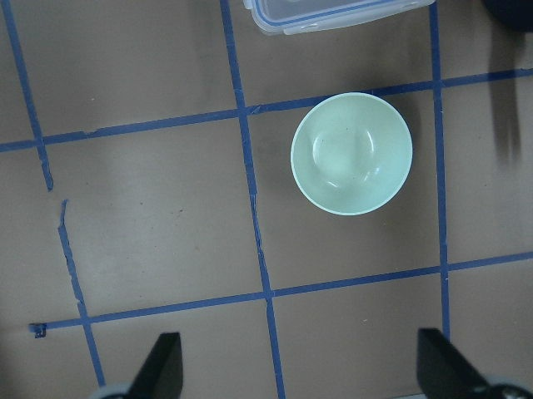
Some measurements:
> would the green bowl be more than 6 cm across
yes
